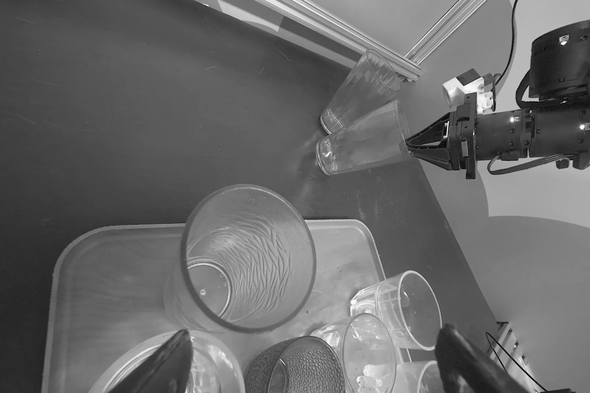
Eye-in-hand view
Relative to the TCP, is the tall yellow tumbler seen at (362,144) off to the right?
Yep
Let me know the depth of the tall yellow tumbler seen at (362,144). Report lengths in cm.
Approx. 38.2 centimeters
